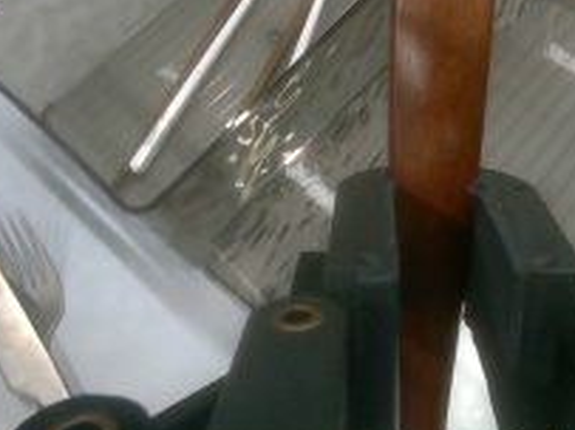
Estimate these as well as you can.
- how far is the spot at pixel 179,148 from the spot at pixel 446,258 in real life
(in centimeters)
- Roughly 28cm.
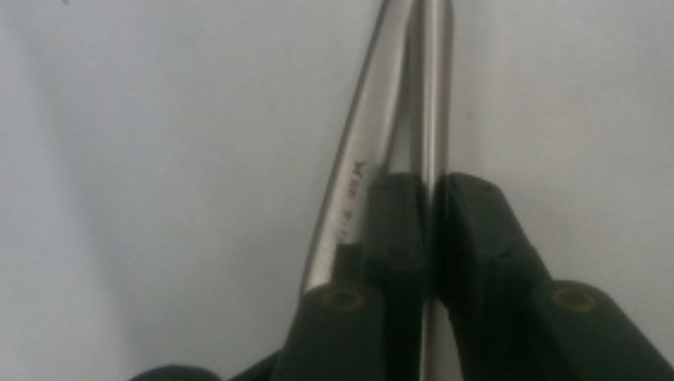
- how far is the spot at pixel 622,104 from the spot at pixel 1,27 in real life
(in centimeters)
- Roughly 15cm.
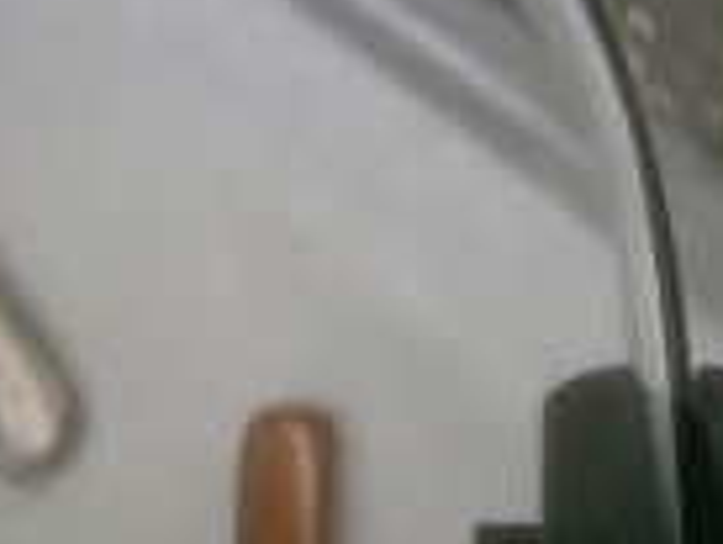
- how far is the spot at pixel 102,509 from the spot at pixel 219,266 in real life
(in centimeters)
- Roughly 5cm.
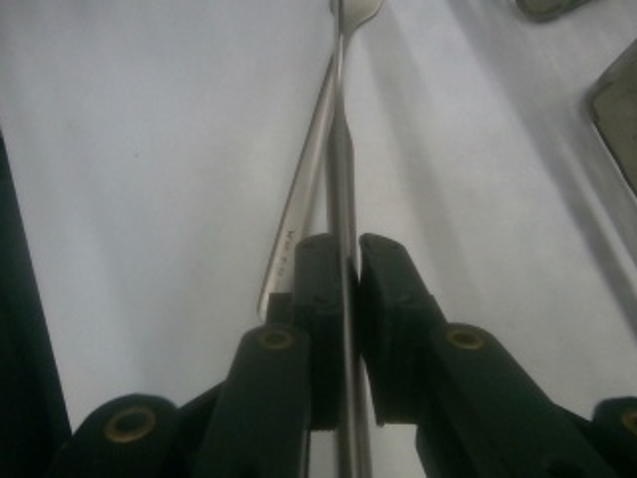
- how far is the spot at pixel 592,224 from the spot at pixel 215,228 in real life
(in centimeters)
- Roughly 15cm.
